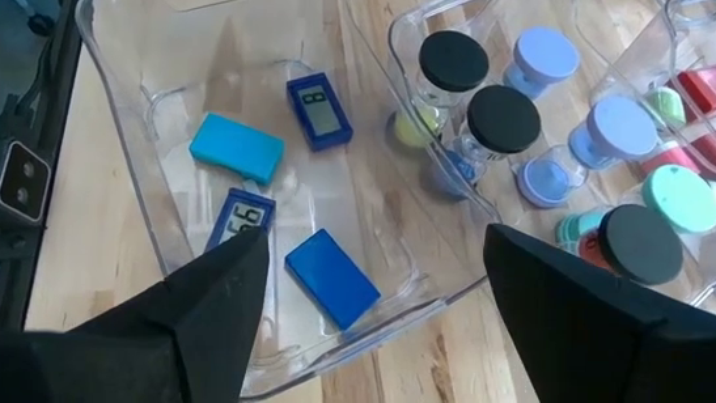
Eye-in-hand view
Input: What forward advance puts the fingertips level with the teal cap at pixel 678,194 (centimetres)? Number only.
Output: 13.9
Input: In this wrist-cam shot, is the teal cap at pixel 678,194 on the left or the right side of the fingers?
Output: right
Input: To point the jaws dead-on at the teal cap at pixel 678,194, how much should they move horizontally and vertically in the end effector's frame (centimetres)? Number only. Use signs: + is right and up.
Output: [19.3, -4.9]
